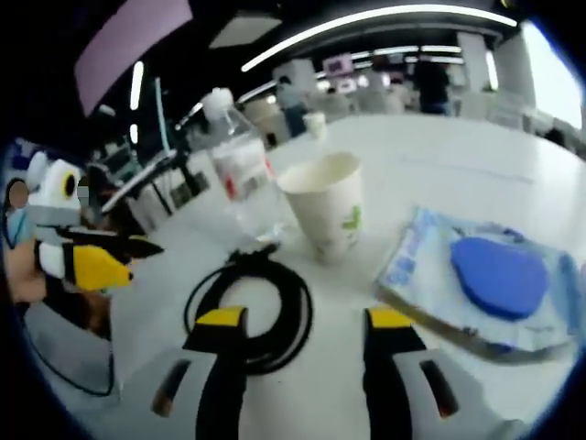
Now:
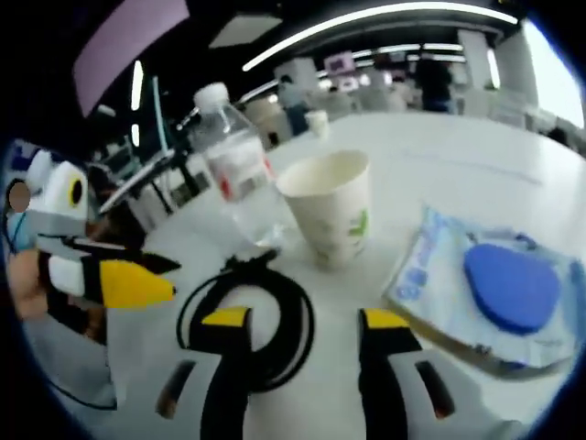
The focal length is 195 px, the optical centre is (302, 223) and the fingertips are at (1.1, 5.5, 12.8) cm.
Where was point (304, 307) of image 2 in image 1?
[303, 296]
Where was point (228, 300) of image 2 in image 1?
[231, 291]
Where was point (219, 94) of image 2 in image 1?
[224, 100]
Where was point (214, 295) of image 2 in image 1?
[219, 286]
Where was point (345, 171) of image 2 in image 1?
[340, 172]
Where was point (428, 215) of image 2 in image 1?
[418, 213]
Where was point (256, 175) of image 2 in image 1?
[258, 174]
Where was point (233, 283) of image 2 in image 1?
[236, 275]
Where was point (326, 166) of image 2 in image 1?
[322, 166]
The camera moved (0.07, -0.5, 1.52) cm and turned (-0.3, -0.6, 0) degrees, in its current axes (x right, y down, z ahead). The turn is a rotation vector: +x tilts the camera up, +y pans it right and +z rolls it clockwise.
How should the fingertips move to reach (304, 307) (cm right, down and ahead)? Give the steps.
Same point in image 1: (303, 296)
Lens distortion: too large to triangulate
Depth by eye ≈ 13.7 cm
Right of the camera ≈ 0.2 cm
Down from the camera ≈ 6.3 cm
From the fingertips = (right, down, depth) - fingertips = (0.2, 6.3, 13.7) - (1.1, 5.5, 12.8) = (-0.9, 0.8, 0.9) cm
Between the fingers? maybe
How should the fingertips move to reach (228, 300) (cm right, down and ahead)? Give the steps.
Same point in image 1: (231, 291)
Lens distortion: too large to triangulate
Depth by eye ≈ 16.3 cm
Right of the camera ≈ -6.9 cm
Down from the camera ≈ 7.1 cm
From the fingertips = (right, down, depth) - fingertips = (-6.9, 7.1, 16.3) - (1.1, 5.5, 12.8) = (-8.0, 1.6, 3.5) cm
Between the fingers? no
